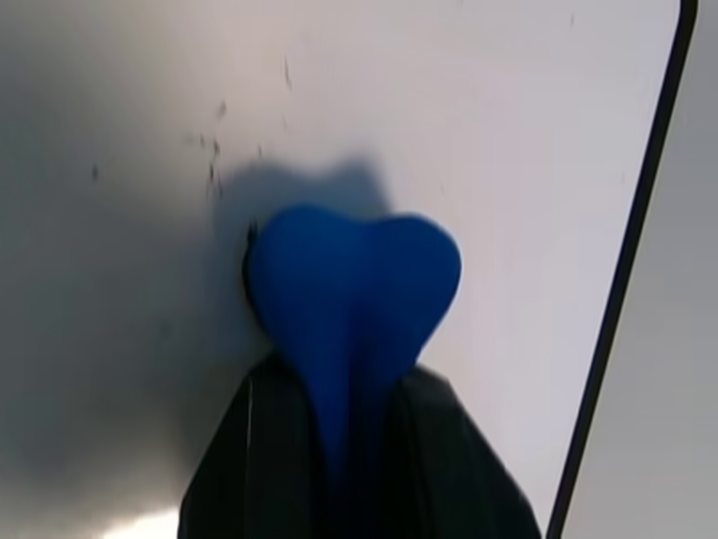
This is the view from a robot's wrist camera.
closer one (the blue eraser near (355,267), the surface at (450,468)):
The surface at (450,468)
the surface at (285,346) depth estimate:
11.0 centimetres
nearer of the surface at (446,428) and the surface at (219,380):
The surface at (446,428)
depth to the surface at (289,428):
9.7 centimetres
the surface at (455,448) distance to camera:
9.6 centimetres
